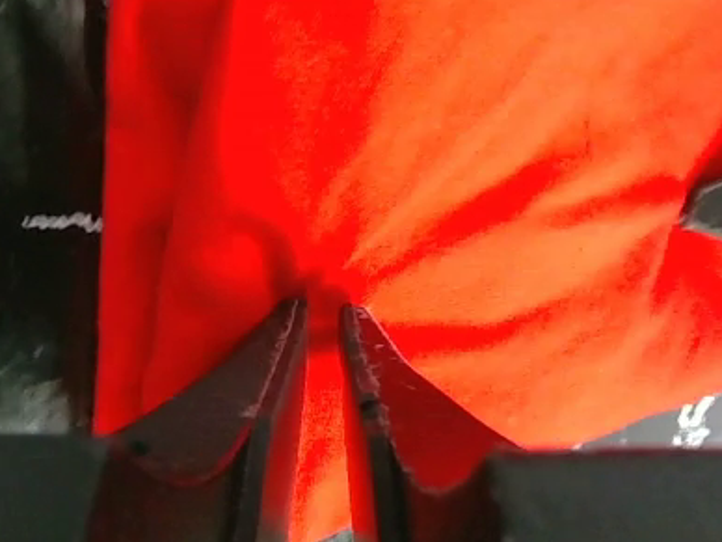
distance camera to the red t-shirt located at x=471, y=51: 14.7 cm
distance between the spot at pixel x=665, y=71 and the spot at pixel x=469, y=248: 7.7 cm
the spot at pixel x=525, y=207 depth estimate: 17.7 cm
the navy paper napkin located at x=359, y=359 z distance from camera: not in this picture
